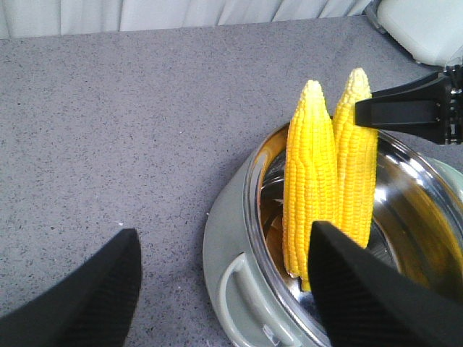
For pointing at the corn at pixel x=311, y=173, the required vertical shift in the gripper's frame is down.
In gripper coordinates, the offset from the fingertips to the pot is 0.028 m right, 0.119 m down and 0.096 m forward.
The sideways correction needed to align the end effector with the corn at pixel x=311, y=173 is 0.079 m right.
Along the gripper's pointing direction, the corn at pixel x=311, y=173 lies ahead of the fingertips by 0.184 m.
